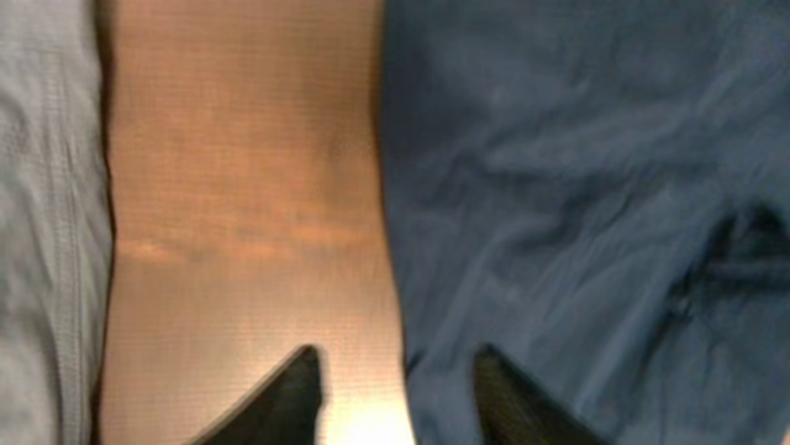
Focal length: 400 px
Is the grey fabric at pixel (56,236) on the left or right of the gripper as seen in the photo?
Left

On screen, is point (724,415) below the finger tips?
Yes

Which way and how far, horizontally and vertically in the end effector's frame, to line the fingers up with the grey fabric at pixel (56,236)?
7.6in left; 1.3in down

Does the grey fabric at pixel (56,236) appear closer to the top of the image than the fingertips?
Yes

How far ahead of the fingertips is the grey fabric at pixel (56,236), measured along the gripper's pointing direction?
5.0in

